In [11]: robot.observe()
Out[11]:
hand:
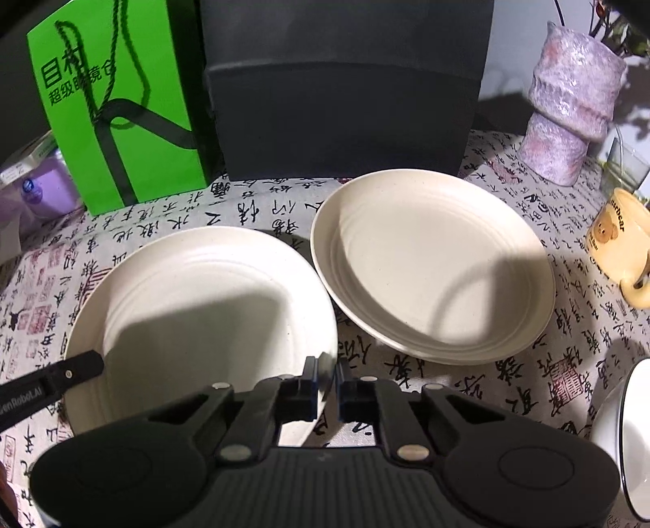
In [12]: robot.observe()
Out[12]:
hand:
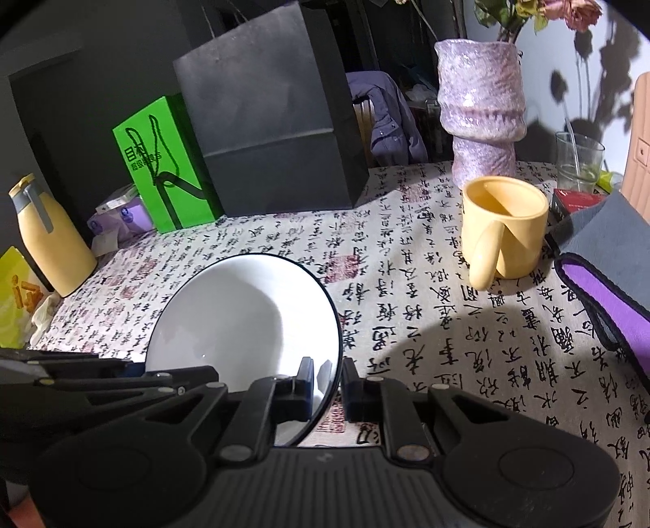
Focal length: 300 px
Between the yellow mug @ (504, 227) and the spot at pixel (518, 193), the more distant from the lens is the spot at pixel (518, 193).
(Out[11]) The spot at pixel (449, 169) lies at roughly 29 centimeters from the camera.
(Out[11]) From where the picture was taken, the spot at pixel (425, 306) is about 21 centimeters away.
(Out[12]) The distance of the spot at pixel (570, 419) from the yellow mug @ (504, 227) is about 18 centimeters.
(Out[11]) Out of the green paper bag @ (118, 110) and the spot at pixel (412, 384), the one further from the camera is the green paper bag @ (118, 110).
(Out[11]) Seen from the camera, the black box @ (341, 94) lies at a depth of 23 centimeters.
